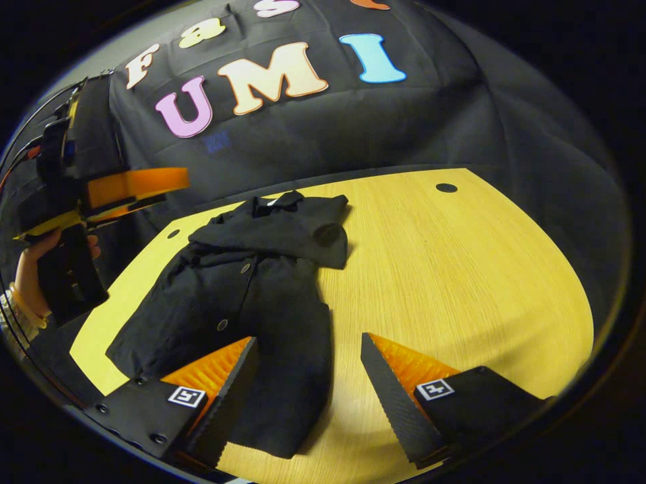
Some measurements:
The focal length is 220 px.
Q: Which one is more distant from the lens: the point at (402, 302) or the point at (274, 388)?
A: The point at (402, 302)
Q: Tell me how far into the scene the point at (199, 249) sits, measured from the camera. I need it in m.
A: ~0.394 m
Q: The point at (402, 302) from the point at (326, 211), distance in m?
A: ~0.268 m
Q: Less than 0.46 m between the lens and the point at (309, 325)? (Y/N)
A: Y
